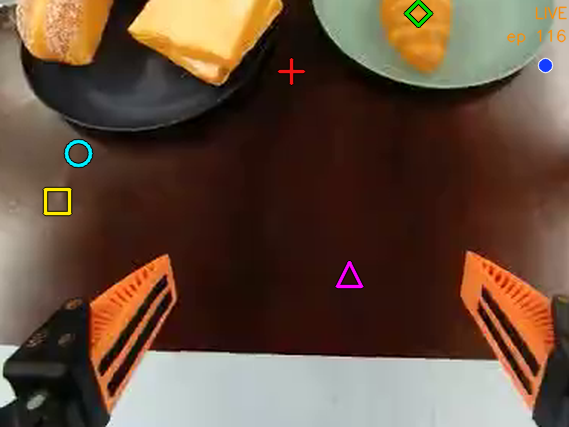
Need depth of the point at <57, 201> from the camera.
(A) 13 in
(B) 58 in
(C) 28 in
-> (A)
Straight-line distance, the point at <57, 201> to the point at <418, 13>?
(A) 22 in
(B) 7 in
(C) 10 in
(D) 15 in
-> (D)
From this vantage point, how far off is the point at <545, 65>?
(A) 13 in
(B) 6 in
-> (A)
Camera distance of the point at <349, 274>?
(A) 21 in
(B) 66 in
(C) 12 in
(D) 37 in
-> (C)
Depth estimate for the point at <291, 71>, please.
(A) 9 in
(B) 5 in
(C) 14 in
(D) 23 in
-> (C)
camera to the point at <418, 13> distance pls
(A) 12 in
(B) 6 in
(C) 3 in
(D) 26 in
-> (A)
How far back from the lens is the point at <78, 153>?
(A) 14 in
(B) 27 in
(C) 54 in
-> (A)
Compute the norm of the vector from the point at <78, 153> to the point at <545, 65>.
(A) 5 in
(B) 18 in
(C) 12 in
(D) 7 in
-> (B)
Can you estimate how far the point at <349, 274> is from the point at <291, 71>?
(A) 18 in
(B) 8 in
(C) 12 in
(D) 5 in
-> (B)
